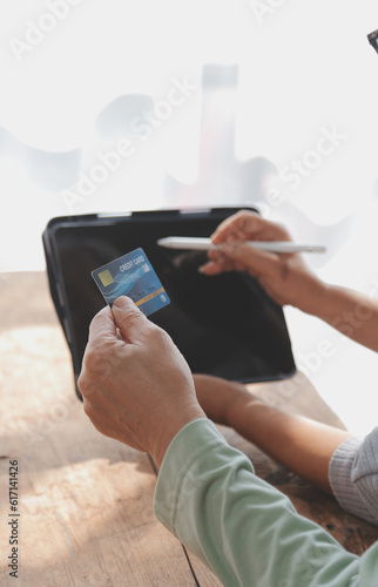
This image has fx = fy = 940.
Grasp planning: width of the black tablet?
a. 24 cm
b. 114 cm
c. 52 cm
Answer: a
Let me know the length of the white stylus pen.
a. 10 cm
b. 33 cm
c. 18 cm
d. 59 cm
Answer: c
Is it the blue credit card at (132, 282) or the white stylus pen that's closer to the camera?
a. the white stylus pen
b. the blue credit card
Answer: b
